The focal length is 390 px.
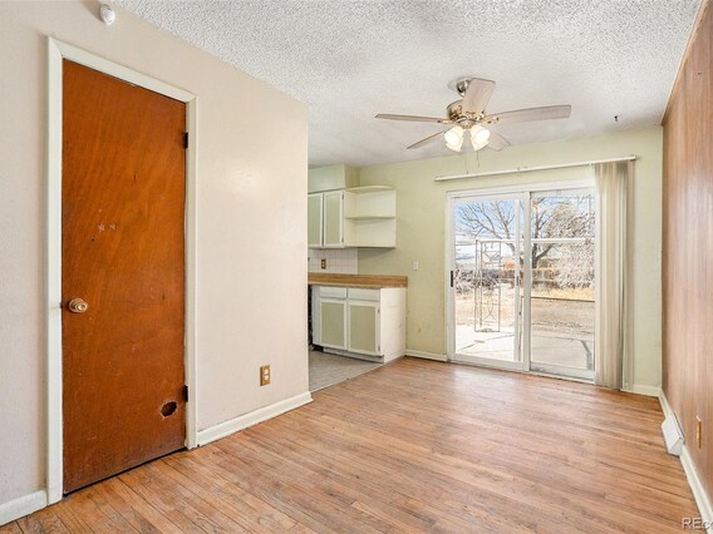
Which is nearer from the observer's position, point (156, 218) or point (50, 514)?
point (50, 514)

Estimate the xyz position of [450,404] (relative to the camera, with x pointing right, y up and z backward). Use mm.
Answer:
(771, -1128, -3188)

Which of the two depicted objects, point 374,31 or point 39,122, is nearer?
point 39,122

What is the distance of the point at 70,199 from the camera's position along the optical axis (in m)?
1.88

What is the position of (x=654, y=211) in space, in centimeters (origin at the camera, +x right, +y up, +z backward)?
(264, 49, -341)

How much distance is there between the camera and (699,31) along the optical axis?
1941 mm

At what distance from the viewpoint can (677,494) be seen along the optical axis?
1916 mm

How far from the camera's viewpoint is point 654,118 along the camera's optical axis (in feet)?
10.7

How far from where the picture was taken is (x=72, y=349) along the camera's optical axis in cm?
190

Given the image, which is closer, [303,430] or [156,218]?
[156,218]

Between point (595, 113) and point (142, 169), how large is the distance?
3388 millimetres

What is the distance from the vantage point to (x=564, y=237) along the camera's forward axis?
3.94m

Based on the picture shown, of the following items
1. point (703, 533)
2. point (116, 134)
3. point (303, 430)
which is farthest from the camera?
point (303, 430)

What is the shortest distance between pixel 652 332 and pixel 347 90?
3.36 metres

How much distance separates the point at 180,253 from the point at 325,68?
1.51m

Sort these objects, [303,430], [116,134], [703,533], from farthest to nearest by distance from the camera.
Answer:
[303,430] → [116,134] → [703,533]

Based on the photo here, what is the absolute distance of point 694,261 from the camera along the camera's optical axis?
81.4 inches

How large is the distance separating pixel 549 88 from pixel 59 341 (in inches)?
130

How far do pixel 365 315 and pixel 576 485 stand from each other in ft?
9.16

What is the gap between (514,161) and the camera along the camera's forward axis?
4129mm

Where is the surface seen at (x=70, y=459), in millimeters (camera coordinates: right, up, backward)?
(-1382, -934, -1909)

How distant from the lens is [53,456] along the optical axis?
1.82m

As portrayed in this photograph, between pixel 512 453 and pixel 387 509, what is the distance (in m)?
0.97
